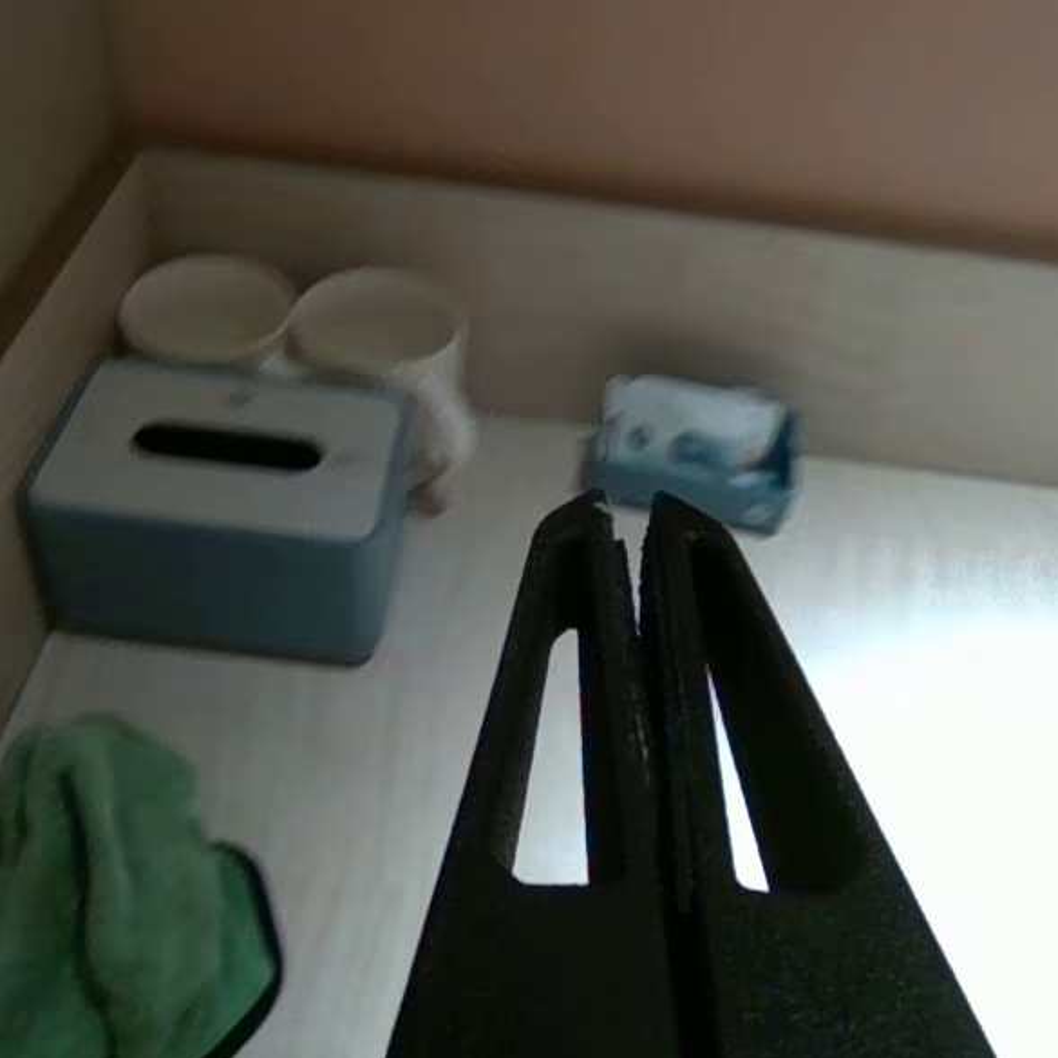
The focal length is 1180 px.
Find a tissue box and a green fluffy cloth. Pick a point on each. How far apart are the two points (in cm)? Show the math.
Tissue box: pixel (217, 478), depth ≈ 53.8 cm
Green fluffy cloth: pixel (96, 944), depth ≈ 41.6 cm
Gap across the image ≈ 17.6 cm
Depth gap = 53.8 − 41.6 = 12.2 cm
Straight-line distance = √(gap across the image² + depth gap²) = √(17.6² + 12.2²) = 21.4 cm
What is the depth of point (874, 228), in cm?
65.0
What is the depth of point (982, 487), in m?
0.736
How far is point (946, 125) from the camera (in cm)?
60.7
